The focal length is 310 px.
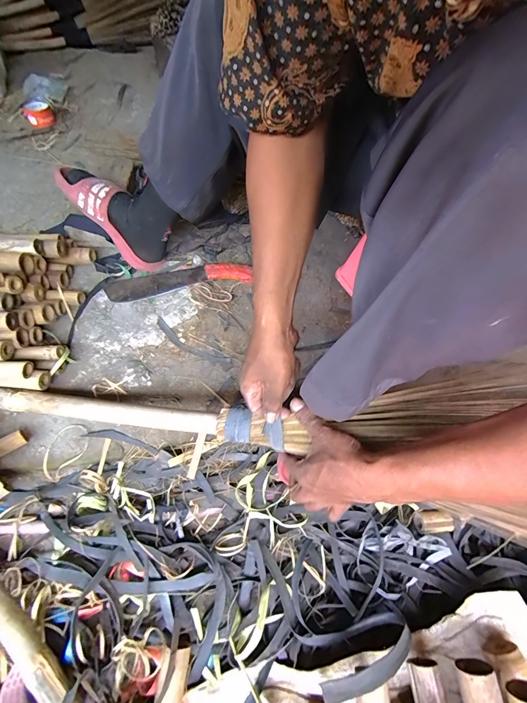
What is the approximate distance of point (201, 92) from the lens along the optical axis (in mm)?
465

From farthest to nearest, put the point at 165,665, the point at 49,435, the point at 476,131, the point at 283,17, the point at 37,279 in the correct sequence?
1. the point at 37,279
2. the point at 49,435
3. the point at 165,665
4. the point at 283,17
5. the point at 476,131

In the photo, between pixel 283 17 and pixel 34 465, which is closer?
pixel 283 17

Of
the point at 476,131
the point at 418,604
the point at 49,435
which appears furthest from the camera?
the point at 49,435

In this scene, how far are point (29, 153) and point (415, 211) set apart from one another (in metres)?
1.197

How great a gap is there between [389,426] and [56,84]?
1.592m

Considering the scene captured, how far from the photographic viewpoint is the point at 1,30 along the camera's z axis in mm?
1293

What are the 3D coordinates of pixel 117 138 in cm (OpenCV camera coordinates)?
(-46.8, -68.4, 99.9)

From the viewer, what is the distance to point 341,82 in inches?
11.58

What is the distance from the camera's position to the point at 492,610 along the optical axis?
41.3 centimetres

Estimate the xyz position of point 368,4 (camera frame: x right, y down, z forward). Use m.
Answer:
(0.070, -0.233, 0.209)

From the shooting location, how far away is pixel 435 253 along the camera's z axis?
6.38 inches

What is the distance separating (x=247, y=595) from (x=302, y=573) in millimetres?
91

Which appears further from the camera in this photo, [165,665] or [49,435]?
[49,435]

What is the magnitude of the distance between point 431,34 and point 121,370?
56.1 centimetres

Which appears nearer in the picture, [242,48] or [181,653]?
[242,48]

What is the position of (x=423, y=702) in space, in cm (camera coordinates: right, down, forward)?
(18.4, 40.4, 35.9)

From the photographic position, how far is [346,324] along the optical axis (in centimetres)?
62.4

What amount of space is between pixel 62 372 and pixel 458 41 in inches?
24.68

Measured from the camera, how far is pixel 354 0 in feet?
0.683

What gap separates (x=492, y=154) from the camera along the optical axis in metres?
0.131

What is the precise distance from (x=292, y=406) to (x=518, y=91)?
0.352 m

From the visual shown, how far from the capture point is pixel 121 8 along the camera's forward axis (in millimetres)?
1386
